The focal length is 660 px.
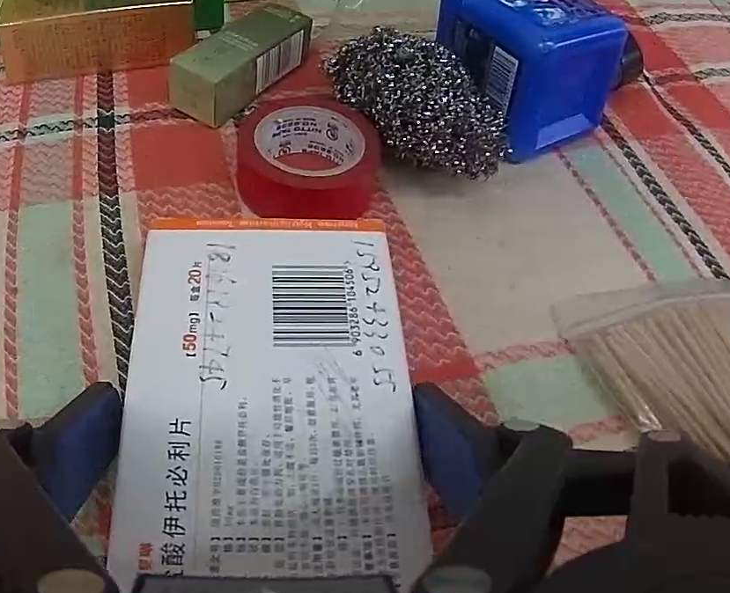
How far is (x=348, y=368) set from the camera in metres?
0.15

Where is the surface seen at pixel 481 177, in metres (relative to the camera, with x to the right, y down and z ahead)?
(0.043, -0.042, 0.232)

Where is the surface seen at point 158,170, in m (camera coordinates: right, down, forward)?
(-0.069, -0.043, 0.211)

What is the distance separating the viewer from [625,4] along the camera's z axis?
0.34m

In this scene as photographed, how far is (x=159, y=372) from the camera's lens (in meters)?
0.14

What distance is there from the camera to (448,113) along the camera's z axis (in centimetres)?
20.2

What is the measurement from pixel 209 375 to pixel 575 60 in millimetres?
165

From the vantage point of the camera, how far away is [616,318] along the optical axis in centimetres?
20.1

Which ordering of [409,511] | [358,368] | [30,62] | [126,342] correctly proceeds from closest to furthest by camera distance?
[409,511]
[358,368]
[126,342]
[30,62]

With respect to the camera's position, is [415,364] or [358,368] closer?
[358,368]

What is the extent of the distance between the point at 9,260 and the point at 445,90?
149mm

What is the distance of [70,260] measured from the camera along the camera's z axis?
7.22 inches

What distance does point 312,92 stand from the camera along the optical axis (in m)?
0.25

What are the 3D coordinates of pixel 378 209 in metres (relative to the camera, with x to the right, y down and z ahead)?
(0.005, -0.028, 0.215)

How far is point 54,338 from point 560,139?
0.638 ft

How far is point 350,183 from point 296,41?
0.278 feet

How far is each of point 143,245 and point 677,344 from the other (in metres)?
0.17

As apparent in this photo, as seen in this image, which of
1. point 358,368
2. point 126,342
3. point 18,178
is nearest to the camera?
point 358,368

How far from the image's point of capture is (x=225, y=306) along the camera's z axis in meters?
0.15

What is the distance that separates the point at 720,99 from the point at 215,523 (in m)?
0.31

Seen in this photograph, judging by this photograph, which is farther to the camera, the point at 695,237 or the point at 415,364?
the point at 695,237

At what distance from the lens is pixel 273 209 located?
0.657ft

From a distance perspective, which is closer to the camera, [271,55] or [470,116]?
[470,116]
